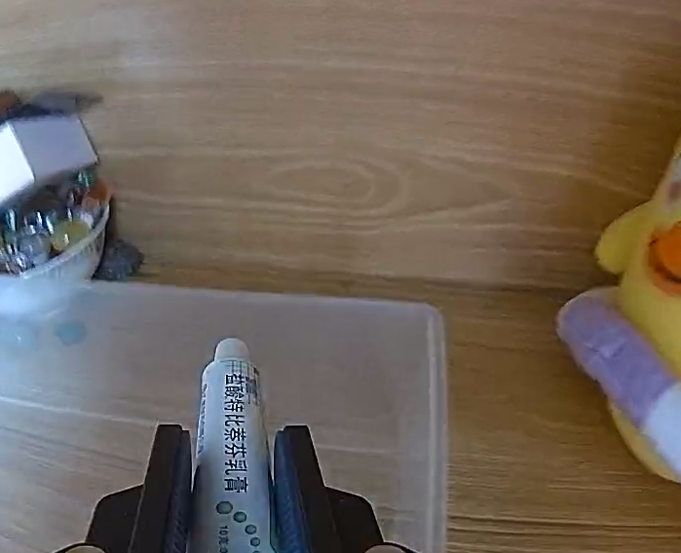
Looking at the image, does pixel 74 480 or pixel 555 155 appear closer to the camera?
pixel 74 480

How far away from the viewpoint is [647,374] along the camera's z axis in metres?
0.195

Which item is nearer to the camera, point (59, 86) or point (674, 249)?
point (674, 249)

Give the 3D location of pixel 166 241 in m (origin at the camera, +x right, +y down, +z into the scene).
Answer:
(-0.108, -0.022, 0.363)

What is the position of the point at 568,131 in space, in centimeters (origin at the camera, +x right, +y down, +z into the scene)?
(12.0, -7.4, 29.2)

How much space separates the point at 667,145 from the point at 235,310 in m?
0.239

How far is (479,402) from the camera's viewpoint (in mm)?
284

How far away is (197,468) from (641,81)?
276mm

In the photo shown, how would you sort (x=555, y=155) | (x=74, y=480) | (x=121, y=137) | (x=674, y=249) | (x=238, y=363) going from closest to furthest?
(x=238, y=363), (x=674, y=249), (x=74, y=480), (x=555, y=155), (x=121, y=137)

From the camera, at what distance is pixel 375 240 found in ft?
1.140

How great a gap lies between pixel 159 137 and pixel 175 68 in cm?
4.4

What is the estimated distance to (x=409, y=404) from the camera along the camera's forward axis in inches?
10.18

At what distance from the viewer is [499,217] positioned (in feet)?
1.075

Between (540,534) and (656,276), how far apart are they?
113mm

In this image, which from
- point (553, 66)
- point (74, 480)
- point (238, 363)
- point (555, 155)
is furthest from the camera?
point (555, 155)

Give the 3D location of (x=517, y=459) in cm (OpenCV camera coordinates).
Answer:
(8.3, 8.1, 25.8)

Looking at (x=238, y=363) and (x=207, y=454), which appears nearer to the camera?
(x=207, y=454)

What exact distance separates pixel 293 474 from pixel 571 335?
18.4cm

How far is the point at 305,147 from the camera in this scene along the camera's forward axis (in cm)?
31.9

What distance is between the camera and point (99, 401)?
27.3 centimetres

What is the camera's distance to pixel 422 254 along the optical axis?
0.348 m

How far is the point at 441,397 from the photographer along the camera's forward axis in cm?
19.2

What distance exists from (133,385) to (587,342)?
211 mm
